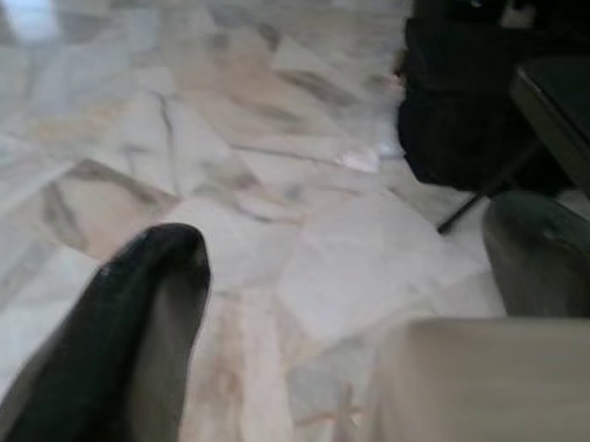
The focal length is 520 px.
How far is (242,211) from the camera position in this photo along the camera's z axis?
1.11 m

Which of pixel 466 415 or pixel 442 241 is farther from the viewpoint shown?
pixel 442 241

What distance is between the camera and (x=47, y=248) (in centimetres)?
102.5

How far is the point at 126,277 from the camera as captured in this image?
74 millimetres

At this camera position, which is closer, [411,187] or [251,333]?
[251,333]

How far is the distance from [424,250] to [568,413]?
0.99 m

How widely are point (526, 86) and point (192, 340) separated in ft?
2.54

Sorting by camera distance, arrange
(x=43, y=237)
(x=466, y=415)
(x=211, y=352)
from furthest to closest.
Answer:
(x=43, y=237)
(x=211, y=352)
(x=466, y=415)

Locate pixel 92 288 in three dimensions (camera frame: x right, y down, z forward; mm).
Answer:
(-30, 10, 76)

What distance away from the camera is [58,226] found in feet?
3.51

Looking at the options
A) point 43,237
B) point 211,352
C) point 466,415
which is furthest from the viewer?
point 43,237

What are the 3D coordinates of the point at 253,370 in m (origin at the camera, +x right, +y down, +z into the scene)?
(-0.068, 0.244, 0.841)

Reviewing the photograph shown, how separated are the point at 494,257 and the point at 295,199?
3.391ft

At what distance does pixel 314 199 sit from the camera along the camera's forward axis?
113.7cm

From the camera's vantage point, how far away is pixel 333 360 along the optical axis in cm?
85.5

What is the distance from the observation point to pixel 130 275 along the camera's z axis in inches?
2.94

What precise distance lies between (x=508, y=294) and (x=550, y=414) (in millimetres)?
40

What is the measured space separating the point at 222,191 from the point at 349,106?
1.516 feet

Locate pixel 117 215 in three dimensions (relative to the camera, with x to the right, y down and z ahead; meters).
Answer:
(-0.370, -0.011, 1.094)

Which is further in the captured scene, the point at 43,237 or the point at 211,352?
the point at 43,237

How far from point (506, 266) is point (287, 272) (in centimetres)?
89.6

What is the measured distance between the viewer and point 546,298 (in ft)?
0.27

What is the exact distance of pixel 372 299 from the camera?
94.2 centimetres
